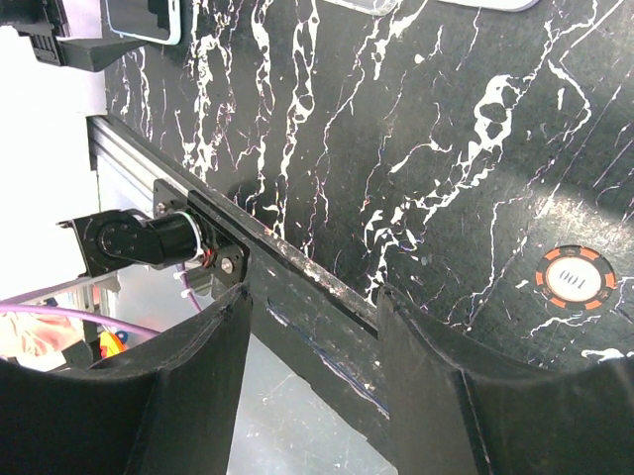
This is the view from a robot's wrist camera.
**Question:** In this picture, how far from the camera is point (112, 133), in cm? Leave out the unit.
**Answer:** 60.2

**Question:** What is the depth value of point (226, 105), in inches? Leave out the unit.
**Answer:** 15.7

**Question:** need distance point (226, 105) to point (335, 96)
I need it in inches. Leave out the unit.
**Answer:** 5.6

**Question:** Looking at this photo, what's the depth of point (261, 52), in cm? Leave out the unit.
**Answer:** 34.7

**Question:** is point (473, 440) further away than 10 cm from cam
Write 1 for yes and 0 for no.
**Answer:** 0

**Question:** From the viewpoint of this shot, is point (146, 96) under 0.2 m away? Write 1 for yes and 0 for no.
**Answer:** 0

